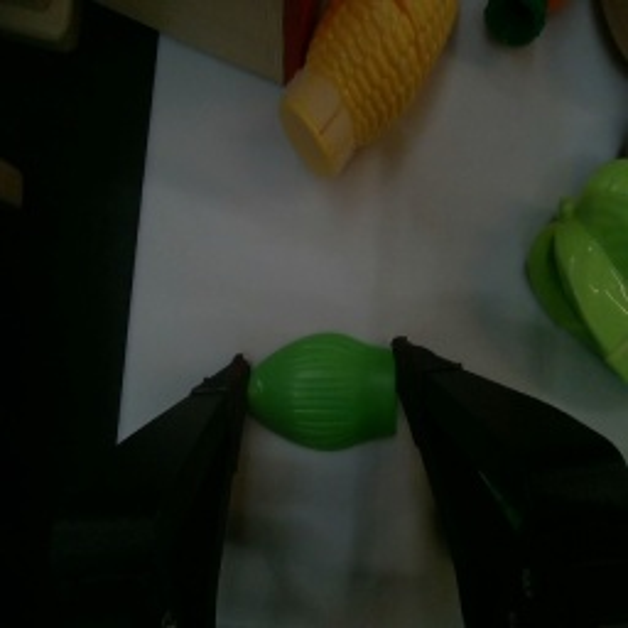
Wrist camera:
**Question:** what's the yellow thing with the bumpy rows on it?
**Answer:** it's a toy corn cob.

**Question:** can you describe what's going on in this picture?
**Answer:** a black two-fingered gripper is holding a small ridged green object over a white surface. a yellow toy corn cob lies near the top and a shiny light green toy vegetable sits at the right edge. the photo is quite dim, with a dark area along the left side.

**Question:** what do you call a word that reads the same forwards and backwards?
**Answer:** a palindrome

**Question:** Find the distance between the point at (327, 393) and the camera. I need it in cm. No need to be exact.
**Answer:** It's 13 centimeters away.

**Question:** Could you estimate how far the spot at pixel (425, 491) is from the camera? I need it in cm. No need to be exact.
**Answer:** About 14 centimeters.

